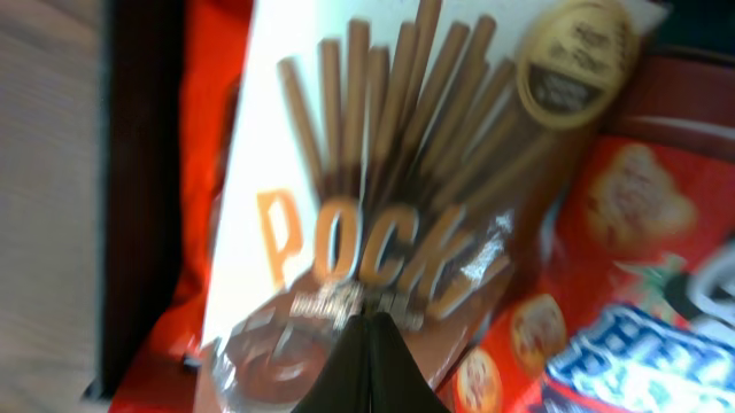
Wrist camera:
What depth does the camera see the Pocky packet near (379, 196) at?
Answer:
Maybe 80 mm.
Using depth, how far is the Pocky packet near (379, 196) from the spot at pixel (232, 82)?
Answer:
~51 mm
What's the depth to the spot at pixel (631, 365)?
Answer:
Looks like 87 mm.
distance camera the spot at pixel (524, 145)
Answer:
Approximately 80 mm.
